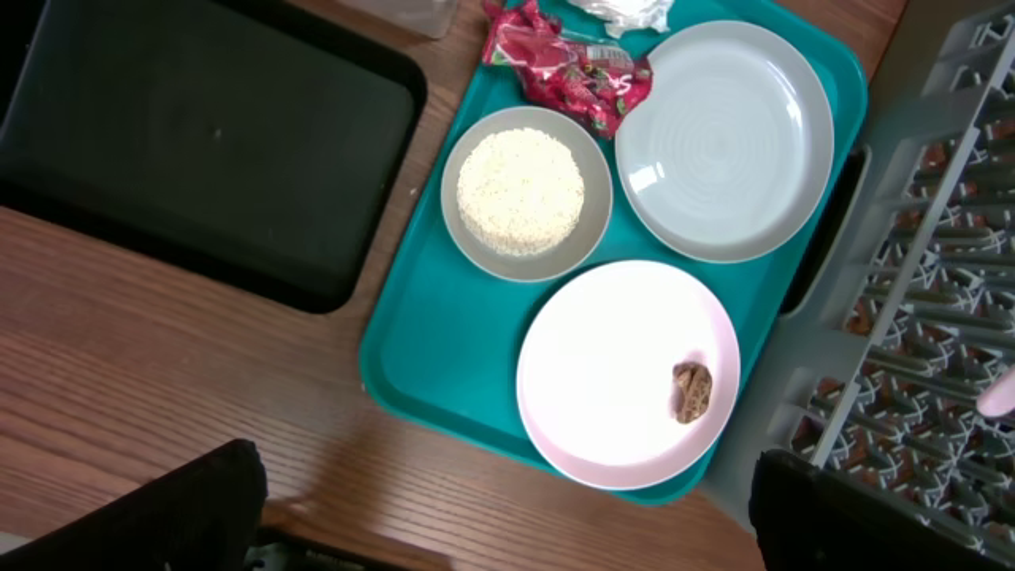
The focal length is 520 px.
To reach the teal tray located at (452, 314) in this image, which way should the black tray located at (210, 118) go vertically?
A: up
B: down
B

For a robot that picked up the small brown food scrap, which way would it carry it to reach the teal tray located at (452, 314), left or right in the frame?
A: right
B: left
B

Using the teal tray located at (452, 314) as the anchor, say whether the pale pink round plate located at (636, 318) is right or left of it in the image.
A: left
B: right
B

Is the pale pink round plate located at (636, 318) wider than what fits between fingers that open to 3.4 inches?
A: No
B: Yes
B

